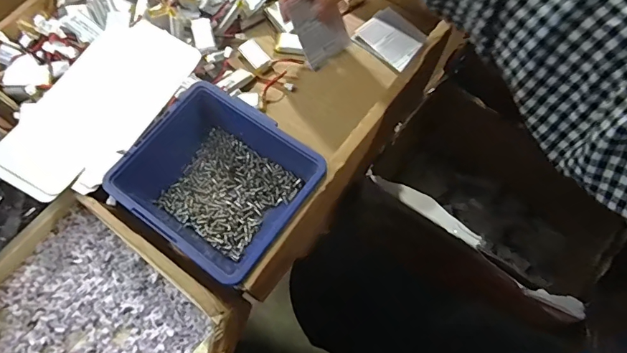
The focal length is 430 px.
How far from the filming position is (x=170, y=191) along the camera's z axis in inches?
15.03

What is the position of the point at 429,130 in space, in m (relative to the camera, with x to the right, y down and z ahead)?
(0.277, -0.111, 1.022)

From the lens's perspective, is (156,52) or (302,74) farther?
(302,74)

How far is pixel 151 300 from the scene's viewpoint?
0.345 metres

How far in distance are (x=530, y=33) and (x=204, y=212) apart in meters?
0.290

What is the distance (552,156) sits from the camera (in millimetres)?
326

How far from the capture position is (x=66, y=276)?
357 mm

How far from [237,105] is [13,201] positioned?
0.202 meters

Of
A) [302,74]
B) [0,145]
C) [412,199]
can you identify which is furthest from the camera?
[412,199]

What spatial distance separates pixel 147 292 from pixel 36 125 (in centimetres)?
17.1

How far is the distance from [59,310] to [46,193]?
96 mm

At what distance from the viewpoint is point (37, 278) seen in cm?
35.8

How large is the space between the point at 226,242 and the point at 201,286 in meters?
0.054

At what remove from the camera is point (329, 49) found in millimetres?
440

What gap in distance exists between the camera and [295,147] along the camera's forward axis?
13.56 inches

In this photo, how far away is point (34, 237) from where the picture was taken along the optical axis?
37.3 cm

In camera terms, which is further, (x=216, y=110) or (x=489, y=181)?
(x=489, y=181)

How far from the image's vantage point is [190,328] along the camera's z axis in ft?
1.108

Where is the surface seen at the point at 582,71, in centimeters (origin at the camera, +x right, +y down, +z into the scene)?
(18.2, -7.1, 29.1)

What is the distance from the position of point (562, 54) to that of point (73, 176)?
1.236 ft

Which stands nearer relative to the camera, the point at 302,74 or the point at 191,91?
the point at 191,91

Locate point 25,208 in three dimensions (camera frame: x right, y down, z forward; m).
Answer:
(-0.246, 0.027, 0.365)

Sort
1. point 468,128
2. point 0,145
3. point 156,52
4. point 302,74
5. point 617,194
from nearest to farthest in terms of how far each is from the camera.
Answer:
point 617,194 < point 0,145 < point 156,52 < point 302,74 < point 468,128
